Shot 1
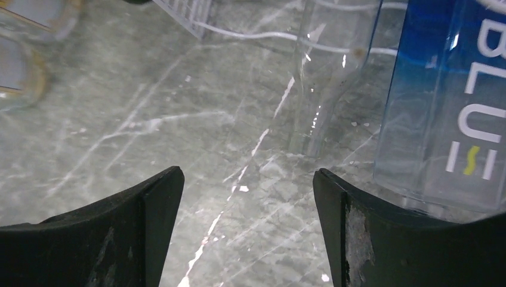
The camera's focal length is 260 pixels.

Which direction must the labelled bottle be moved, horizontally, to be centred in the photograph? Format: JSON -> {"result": "right"}
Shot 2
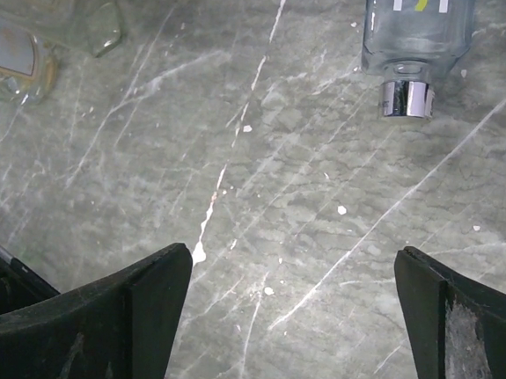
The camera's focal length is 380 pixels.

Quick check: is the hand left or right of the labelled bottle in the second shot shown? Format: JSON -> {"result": "left"}
